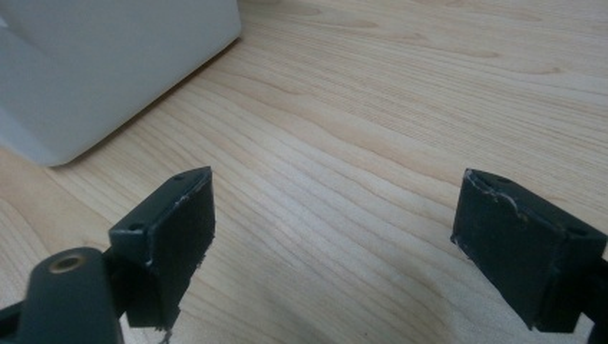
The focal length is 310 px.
Comparing how far the spot at pixel (538, 62) and the box at (108, 70) are from the camera, the nearer is the box at (108, 70).
Of the spot at pixel (395, 313) and the spot at pixel (231, 165), the one with the larger depth is the spot at pixel (231, 165).
A straight line from the box at (108, 70) to the spot at pixel (114, 162) would be 4.6 cm long.
distance from the spot at pixel (538, 62) to the spot at pixel (106, 70) is roughly 24.3 cm
The spot at pixel (324, 91) has a depth from the camera of 18.6 cm.
The distance separating the spot at pixel (33, 122) and the spot at pixel (231, 165) is roughly 8.8 cm.
In camera coordinates, the spot at pixel (114, 162) has a depth of 16.3 cm.
The z-distance from the camera to the spot at pixel (33, 122) is 13.7 cm.
